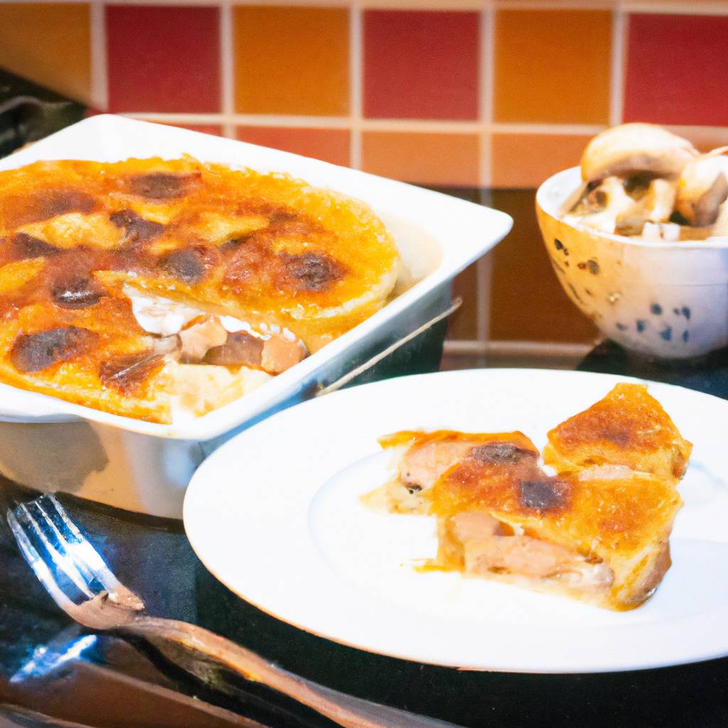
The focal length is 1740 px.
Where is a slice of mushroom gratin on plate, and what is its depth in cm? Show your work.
Position in the image: (546, 509)
Endpoints: (362, 500), (680, 503)
Size in the image = sqrt((680 - 362)**2 + (503 - 500)**2) = 318 px
True size ~ 12.2 cm
Distance = focal length * true size / size in the image = 1740 * 12.2 / 318 = 66.8 cm
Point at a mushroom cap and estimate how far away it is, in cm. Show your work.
Position in the image: (635, 153)
Endpoints: (581, 156), (694, 148)
Size in the image = sqrt((694 - 581)**2 + (156 - 148)**2) = 113 px
True size ~ 5.4 cm
Distance = focal length * true size / size in the image = 1740 * 5.4 / 113 = 83.2 cm
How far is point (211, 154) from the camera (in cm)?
96.1
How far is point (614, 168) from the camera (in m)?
0.837
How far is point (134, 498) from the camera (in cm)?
72.9
